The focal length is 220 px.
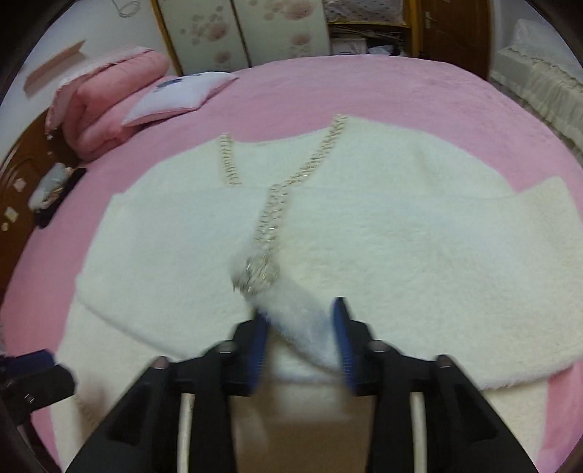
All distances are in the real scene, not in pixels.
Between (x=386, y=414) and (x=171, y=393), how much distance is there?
0.069 metres

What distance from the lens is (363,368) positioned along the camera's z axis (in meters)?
0.068

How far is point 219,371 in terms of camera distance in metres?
0.064

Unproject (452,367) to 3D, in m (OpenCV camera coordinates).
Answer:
(0.058, 0.046, 0.058)

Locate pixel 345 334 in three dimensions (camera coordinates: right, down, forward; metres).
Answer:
(0.022, 0.038, 0.086)

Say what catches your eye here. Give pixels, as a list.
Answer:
- pillow (179, 94)
- folded pink quilt (105, 105)

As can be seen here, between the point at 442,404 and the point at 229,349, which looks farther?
the point at 229,349

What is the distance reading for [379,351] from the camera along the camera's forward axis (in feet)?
0.237

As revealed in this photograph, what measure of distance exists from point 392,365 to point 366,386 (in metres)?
0.012

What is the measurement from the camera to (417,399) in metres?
0.060

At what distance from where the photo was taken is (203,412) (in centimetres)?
4.7

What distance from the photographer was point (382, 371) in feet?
0.208

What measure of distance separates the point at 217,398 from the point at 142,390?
0.100 feet

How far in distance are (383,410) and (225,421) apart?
0.147ft

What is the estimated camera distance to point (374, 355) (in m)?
0.070

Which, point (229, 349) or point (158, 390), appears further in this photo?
point (229, 349)

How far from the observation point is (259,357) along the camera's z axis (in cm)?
8.1
